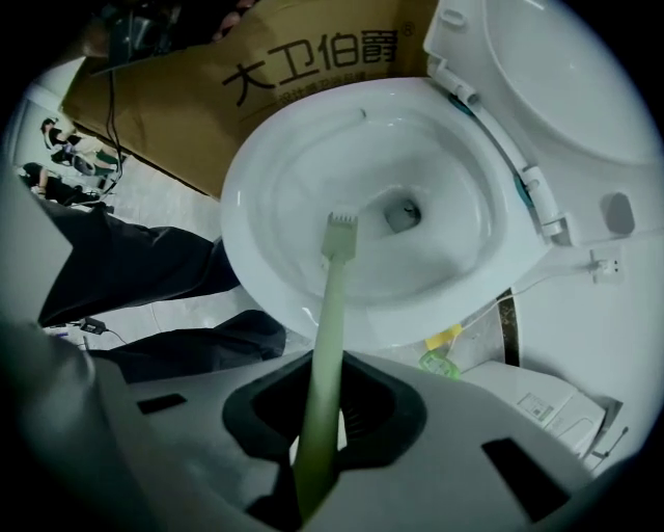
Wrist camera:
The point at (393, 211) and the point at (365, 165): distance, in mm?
I get 167 millimeters.
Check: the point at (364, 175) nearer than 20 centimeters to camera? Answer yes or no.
No.
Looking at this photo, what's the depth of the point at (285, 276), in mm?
The camera is 156 millimeters from the point at (285, 276).
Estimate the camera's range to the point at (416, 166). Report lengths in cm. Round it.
Roughly 26 centimeters.
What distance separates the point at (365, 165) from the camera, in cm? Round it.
Depth: 27 centimeters.
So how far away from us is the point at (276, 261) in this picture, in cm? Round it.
Depth: 18 centimeters.
